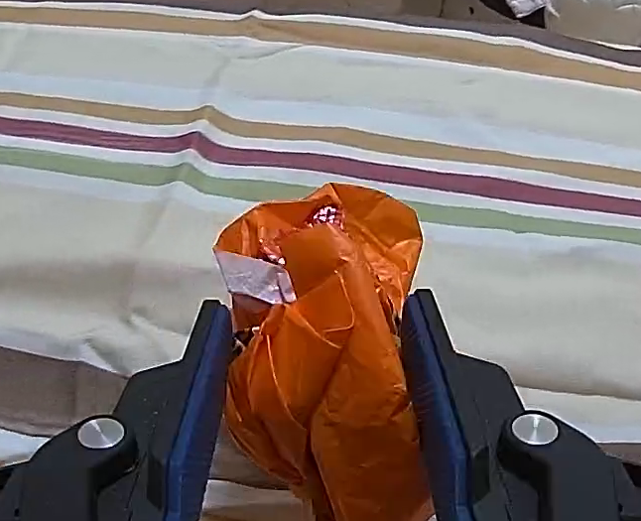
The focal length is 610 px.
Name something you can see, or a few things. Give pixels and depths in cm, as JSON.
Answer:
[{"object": "striped bedsheet", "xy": [69, 214], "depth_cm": 22.9}, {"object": "crumpled orange plastic bag", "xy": [327, 373], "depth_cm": 10.3}]

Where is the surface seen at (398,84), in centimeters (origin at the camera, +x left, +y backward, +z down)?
(-4.0, -29.9, -8.9)

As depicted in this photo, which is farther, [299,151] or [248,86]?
[248,86]

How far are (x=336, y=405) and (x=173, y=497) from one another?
0.04m

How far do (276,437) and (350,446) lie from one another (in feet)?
0.05

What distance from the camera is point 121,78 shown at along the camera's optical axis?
292 mm

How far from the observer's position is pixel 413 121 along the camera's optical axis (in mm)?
281

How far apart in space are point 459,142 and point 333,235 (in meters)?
0.18

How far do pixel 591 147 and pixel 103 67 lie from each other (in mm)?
256

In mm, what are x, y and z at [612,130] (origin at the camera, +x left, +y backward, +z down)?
(-154, -289, -64)

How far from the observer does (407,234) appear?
133 mm

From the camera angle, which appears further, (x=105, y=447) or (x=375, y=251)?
(x=375, y=251)

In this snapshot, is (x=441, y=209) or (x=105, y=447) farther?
(x=441, y=209)

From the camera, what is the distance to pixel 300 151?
262 mm

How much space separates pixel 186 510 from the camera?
0.242ft

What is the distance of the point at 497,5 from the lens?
1.687 ft

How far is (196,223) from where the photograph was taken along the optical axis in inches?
9.04

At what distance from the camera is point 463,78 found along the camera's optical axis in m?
0.31
